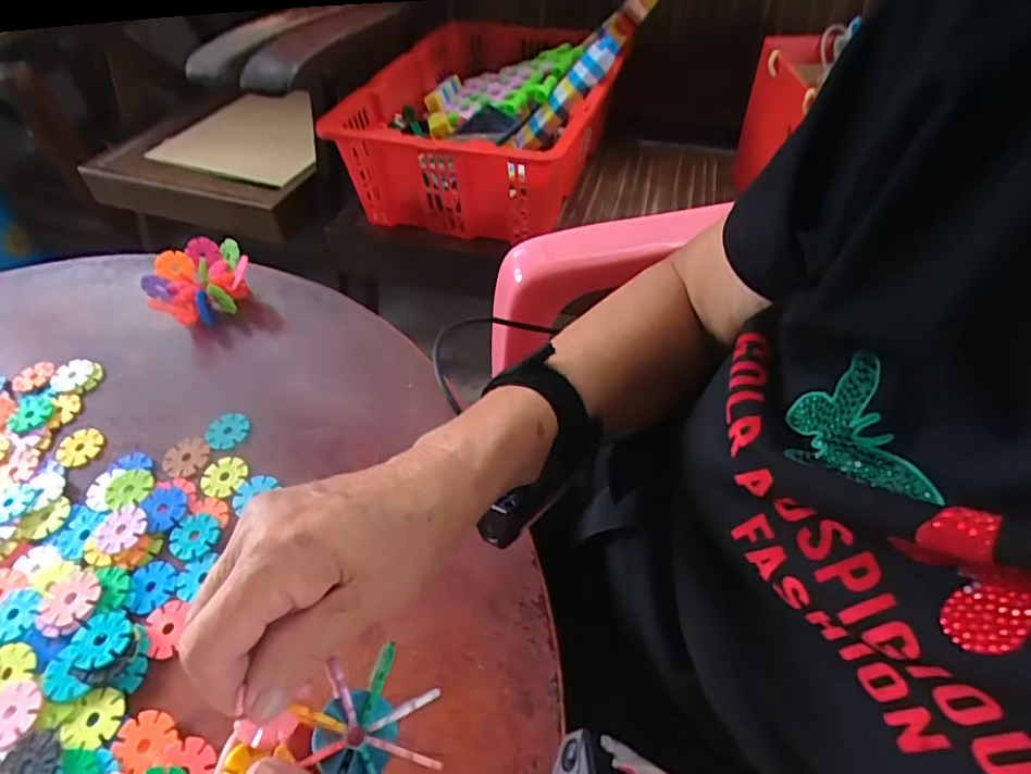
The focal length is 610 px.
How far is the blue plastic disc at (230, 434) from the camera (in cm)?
44.8
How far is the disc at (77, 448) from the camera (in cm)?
45.0
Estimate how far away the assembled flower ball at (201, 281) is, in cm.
52.7
